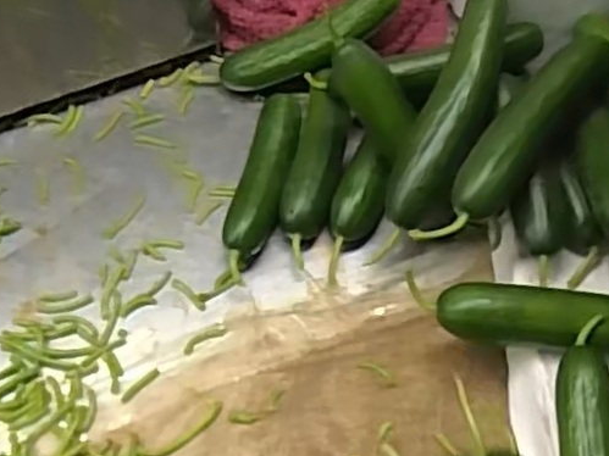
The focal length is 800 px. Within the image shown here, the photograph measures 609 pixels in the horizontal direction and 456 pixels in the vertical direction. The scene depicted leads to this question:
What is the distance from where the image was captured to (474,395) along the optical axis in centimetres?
45.5

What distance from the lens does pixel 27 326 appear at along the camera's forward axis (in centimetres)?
47.2

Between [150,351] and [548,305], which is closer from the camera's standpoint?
[548,305]

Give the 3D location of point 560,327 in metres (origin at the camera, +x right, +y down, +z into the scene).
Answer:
(0.134, 0.052, 0.413)

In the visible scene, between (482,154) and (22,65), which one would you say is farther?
(22,65)

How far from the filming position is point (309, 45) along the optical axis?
1.756 feet

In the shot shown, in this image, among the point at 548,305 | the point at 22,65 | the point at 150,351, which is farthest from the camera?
the point at 22,65

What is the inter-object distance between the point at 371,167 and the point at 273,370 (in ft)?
0.462

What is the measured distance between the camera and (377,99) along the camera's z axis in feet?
1.534

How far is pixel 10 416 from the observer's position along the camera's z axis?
0.442m

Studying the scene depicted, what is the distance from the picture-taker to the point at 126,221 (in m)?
0.512

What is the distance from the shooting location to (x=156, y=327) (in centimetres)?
47.7

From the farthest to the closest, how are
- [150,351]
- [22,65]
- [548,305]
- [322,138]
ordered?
[22,65] → [322,138] → [150,351] → [548,305]

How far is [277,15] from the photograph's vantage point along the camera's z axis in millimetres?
556

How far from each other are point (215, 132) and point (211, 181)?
42 mm

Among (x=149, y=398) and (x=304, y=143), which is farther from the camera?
(x=304, y=143)

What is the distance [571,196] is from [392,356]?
0.463 feet

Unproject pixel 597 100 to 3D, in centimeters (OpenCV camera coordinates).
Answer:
(17.2, -7.5, 46.4)

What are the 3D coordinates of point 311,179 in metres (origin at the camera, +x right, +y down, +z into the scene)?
(0.005, -0.030, 0.497)

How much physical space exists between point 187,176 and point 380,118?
141 millimetres

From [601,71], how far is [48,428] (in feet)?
1.215

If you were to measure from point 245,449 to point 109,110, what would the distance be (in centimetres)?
26.0

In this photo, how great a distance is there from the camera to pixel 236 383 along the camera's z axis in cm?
45.3
